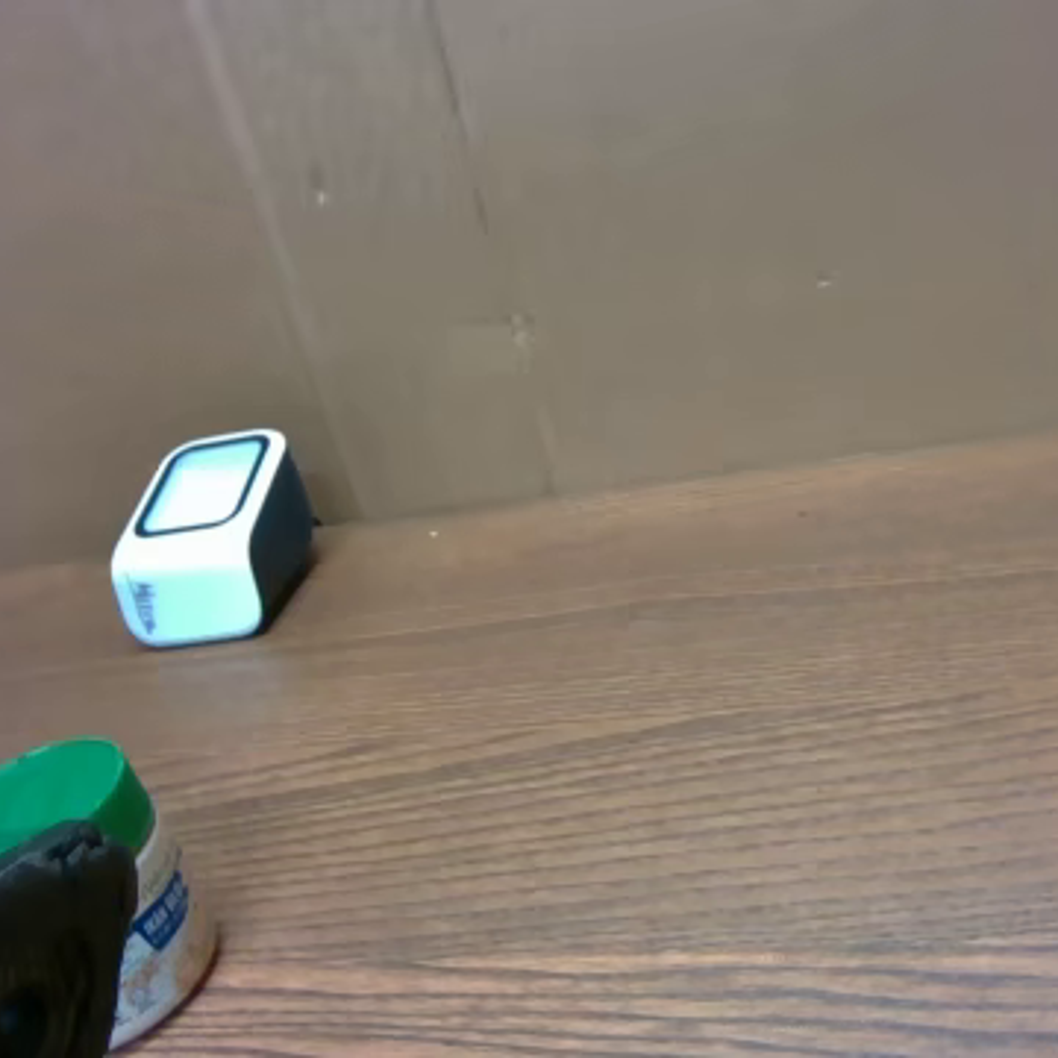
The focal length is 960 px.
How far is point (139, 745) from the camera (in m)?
0.479
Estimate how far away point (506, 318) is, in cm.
60.8
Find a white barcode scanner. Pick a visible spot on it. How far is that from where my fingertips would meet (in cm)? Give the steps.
Where the fingertips would meet: at (618, 875), depth ≈ 9.5 cm
White barcode scanner: at (213, 553), depth ≈ 54.0 cm
Ahead = object depth − fingertip depth = 54.0 − 9.5 = 44.5 cm
Right of the fingertips ≈ -23.1 cm
Down from the fingertips ≈ -1.8 cm
Distance = √(ahead² + right² + down²) = √(44.5² + (-23.1)² + (-1.8)²) = 50.2 cm
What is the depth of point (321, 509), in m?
0.693
